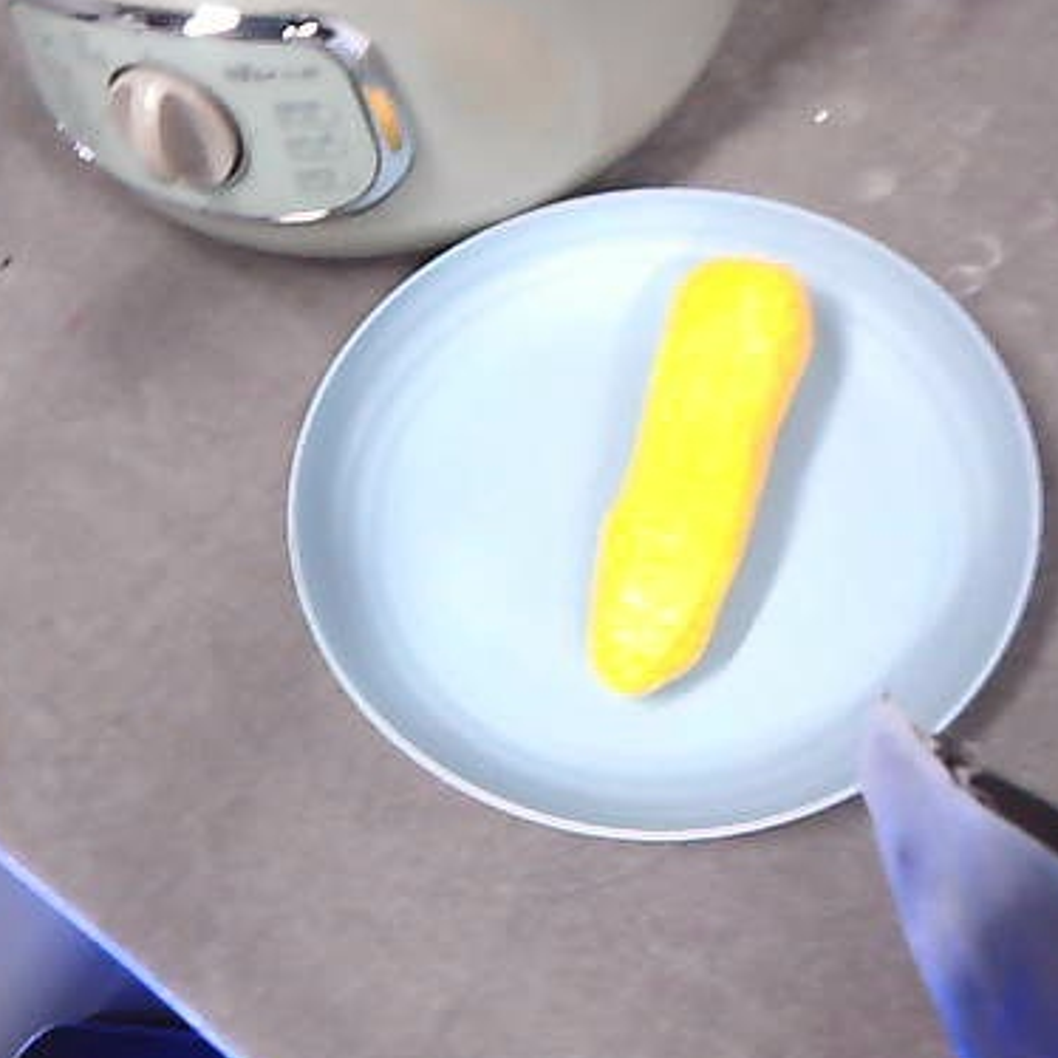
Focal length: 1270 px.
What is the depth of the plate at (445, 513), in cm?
33.7
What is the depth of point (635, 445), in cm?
37.3
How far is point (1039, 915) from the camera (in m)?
0.103
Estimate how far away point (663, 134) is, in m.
0.433
